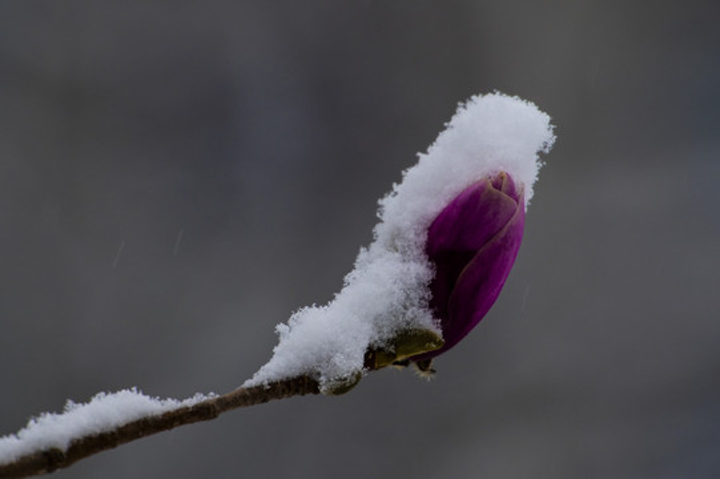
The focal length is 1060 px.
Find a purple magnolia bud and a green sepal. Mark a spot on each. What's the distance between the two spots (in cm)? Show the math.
Purple magnolia bud: pixel (473, 254), depth ≈ 27.2 cm
Green sepal: pixel (403, 347), depth ≈ 26.6 cm
Offset in the image plane ≈ 2.9 cm
Depth offset = 27.2 − 26.6 = 0.6 cm
Total distance = √(offset in the image plane² + depth offset²) = √(2.9² + 0.6²) = 3.0 cm
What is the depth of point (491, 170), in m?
0.280
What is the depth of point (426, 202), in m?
0.283
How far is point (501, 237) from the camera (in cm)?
27.0
